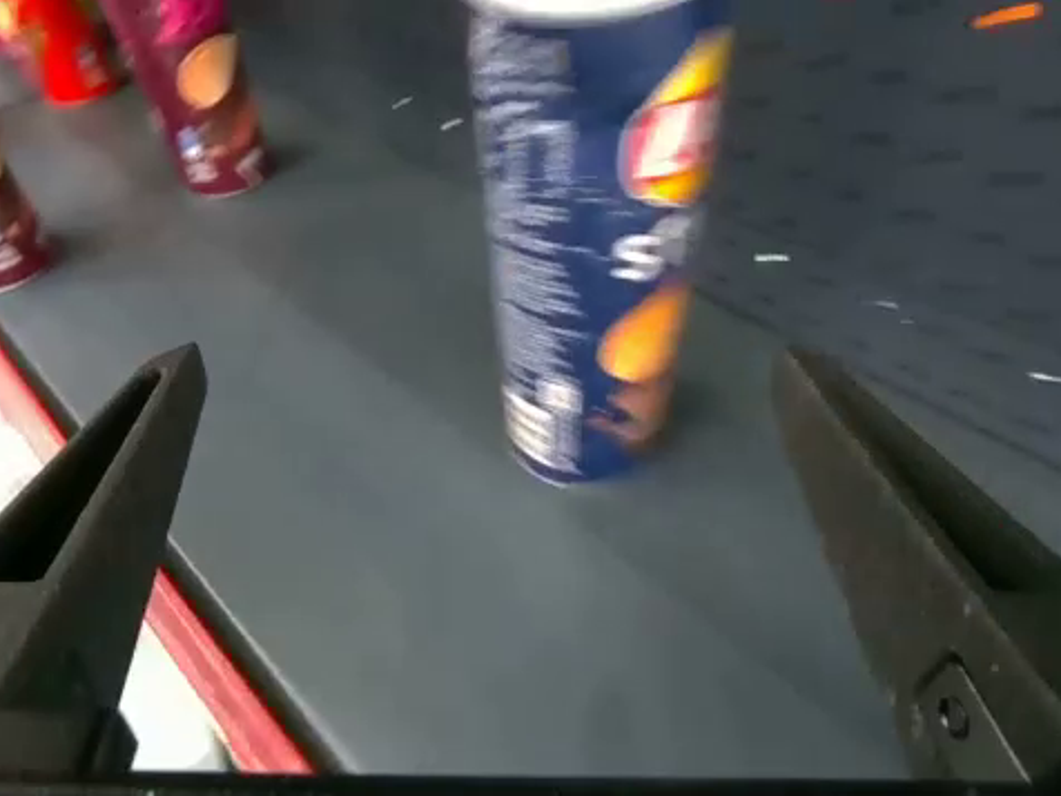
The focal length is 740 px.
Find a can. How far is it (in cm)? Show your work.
Location: (177, 41)
Edge pixels: (151, 99), (242, 69)
Size in pixels = √((242 - 151)² + (99 - 69)²) = 96 px
Real size ≈ 6.1 cm
Distance from the camera = focal length × real size / size in pixels = 740 × 6.1 / 96 = 47.0 cm
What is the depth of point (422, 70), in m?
0.47
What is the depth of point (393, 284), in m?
0.44
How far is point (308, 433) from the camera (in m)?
0.36
